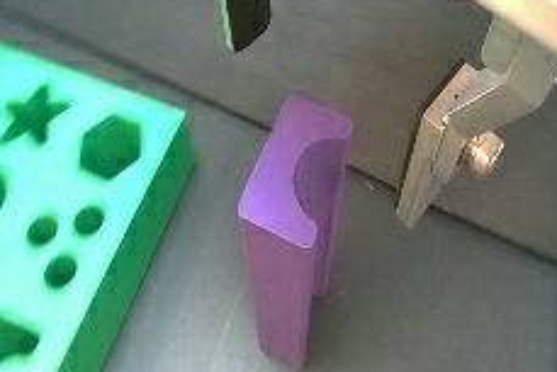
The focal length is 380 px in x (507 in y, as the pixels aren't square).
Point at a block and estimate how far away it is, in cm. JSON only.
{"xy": [288, 207], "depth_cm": 16.5}
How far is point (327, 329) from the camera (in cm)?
29.4
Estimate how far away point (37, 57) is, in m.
0.415
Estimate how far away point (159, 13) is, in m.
0.386
